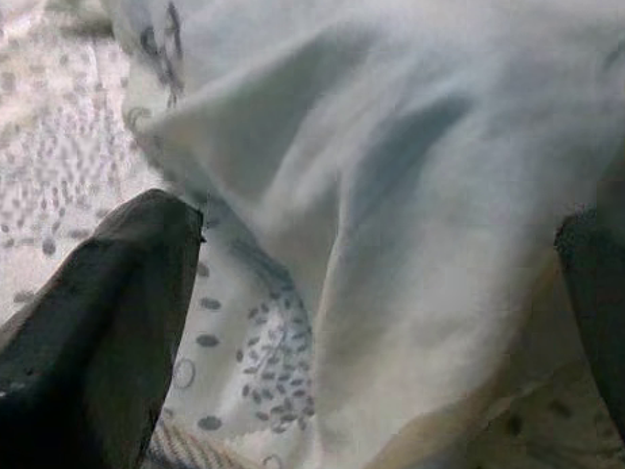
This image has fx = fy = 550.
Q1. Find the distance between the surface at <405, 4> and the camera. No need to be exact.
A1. 0.13 m

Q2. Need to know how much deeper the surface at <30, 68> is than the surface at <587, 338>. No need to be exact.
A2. 0.22 m

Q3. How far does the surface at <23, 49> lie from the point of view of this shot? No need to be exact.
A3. 0.32 m

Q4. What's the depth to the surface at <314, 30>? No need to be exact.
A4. 0.14 m

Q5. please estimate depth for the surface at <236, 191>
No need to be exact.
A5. 0.20 m

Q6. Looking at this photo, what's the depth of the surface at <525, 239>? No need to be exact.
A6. 0.11 m

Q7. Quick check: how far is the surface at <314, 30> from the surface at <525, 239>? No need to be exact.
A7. 0.08 m

